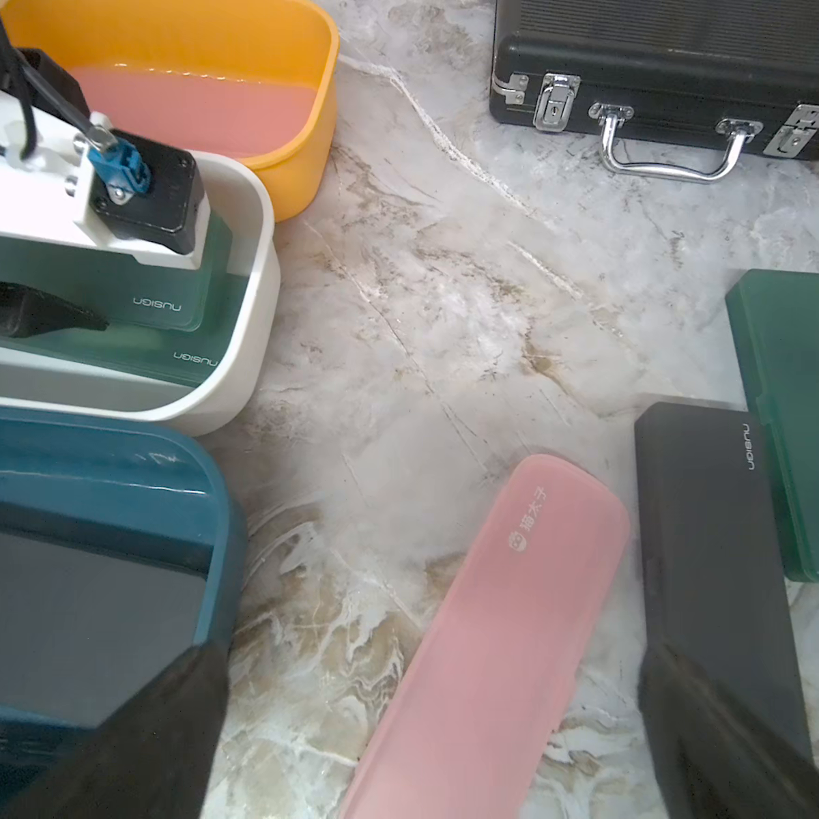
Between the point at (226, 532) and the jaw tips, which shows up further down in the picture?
The jaw tips
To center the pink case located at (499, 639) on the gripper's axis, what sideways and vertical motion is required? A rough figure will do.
Right: 3 centimetres, down: 12 centimetres
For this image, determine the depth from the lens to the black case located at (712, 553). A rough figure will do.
26 centimetres
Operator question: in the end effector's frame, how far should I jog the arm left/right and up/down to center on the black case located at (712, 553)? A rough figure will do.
Right: 15 centimetres, down: 10 centimetres
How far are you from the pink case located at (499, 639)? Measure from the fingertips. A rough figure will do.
17 centimetres
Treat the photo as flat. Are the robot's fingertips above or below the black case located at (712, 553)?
Below
